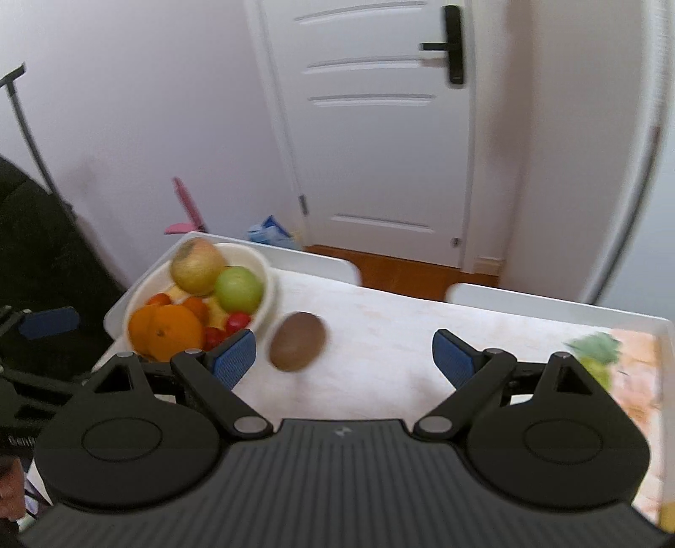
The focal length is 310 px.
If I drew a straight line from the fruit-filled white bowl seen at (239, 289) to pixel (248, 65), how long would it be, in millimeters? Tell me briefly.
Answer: Straight-line distance, the fruit-filled white bowl seen at (239, 289) to pixel (248, 65): 1119 millimetres.
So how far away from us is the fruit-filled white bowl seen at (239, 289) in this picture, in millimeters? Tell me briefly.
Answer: In camera coordinates, the fruit-filled white bowl seen at (239, 289) has a depth of 323 millimetres.
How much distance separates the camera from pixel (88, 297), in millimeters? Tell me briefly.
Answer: In camera coordinates, pixel (88, 297) has a depth of 528 millimetres.
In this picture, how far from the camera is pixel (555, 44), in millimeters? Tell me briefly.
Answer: The distance between the lens and pixel (555, 44) is 410 millimetres.
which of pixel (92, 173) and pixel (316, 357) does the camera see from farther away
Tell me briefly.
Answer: Of pixel (92, 173) and pixel (316, 357), the one with the larger depth is pixel (92, 173).
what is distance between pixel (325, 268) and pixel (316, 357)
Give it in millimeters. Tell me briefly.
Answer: The straight-line distance between pixel (325, 268) and pixel (316, 357) is 113 millimetres.
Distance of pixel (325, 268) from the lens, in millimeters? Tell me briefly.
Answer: Pixel (325, 268) has a depth from the camera of 369 millimetres.
